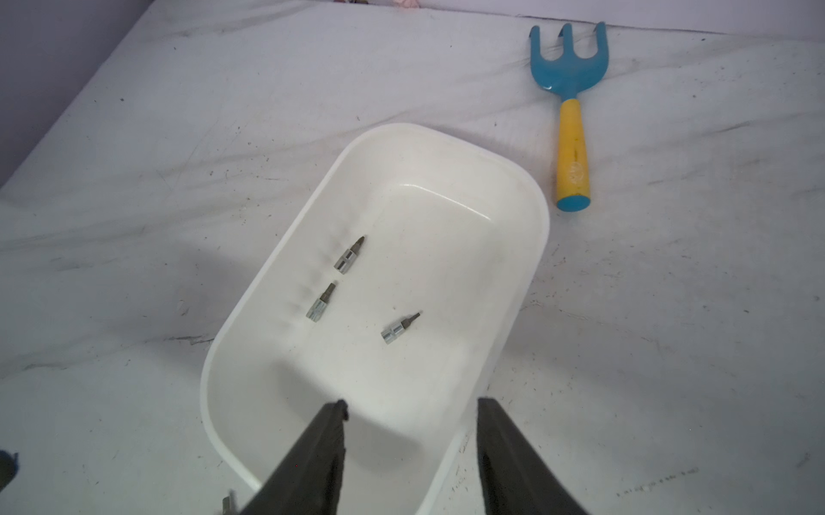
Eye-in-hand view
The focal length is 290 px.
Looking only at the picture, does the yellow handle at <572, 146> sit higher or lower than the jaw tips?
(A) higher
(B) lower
A

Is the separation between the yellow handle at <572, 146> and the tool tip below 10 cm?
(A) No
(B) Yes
A

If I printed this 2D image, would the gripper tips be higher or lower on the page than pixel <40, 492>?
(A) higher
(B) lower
A

